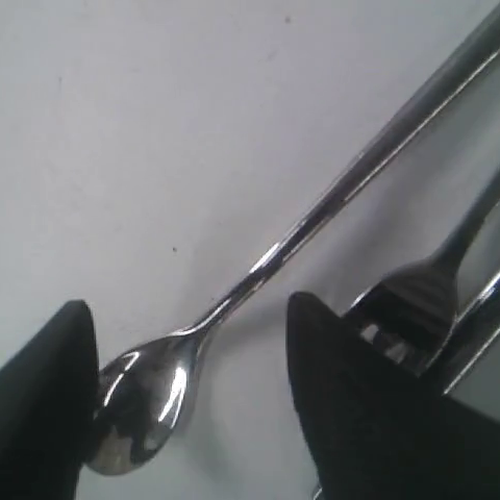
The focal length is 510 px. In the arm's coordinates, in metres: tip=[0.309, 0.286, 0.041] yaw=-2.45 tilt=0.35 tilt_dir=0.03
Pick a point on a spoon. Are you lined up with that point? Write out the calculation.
Spoon: pixel (150, 382)
Where the gripper would land: (210, 317)
Offset right in the picture: about -0.013 m
Offset up in the picture: about -0.016 m
Picture right, in the arm's axes = (cos(yaw), sin(yaw)) = (cos(-2.45), sin(-2.45)) = (-0.770, -0.638)
Picture up, in the arm's axes = (-sin(yaw), cos(yaw)) = (0.638, -0.770)
Move = offset right * picture right + offset up * picture up = -0.013 * (-0.770, -0.638) + (-0.016) * (0.638, -0.770) = (0.000, 0.021) m
Target = tip + move = (0.309, 0.286) + (0.000, 0.021) = (0.309, 0.307) m
Distance to move = sqrt(0.000^2 + 0.021^2) = 0.021 m
Lined up (within 0.02 m)? 0.021 >= 0.02, so no
